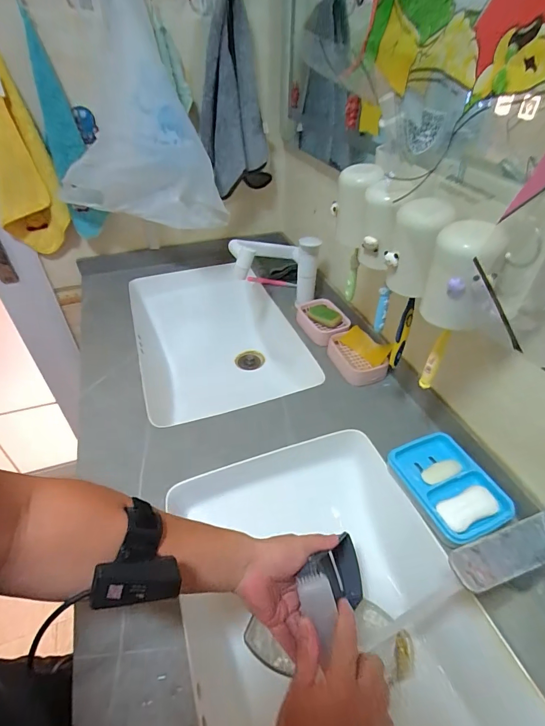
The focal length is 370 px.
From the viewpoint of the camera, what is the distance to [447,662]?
526 mm

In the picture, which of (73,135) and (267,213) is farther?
(267,213)

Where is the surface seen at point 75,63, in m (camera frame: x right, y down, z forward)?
(-0.381, -0.578, 0.716)

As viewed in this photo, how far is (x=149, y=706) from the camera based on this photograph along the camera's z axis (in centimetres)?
38.5

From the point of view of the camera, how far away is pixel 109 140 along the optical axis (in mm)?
774

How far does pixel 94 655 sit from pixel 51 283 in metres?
0.89

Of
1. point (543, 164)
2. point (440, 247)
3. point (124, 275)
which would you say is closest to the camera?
point (543, 164)

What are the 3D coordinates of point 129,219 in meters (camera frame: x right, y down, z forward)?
(-0.348, -0.349, 0.904)

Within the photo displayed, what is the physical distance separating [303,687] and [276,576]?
102 millimetres

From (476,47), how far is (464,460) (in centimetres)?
51.6

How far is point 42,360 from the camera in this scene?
1172mm

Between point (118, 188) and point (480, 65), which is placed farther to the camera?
point (118, 188)

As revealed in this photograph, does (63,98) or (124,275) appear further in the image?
(124,275)

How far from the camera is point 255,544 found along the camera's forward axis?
42.3cm

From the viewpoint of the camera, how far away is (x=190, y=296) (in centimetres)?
102.0

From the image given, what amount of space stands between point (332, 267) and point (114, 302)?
59.6 centimetres

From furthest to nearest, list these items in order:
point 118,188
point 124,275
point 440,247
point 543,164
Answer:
point 124,275 → point 118,188 → point 440,247 → point 543,164

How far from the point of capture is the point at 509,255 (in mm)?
368

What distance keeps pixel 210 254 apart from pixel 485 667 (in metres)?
1.02

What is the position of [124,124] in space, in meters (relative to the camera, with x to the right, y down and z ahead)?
(-0.298, -0.481, 0.746)

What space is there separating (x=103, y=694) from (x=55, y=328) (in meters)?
0.96

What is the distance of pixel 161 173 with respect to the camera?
2.533ft

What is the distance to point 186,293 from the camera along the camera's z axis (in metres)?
1.02
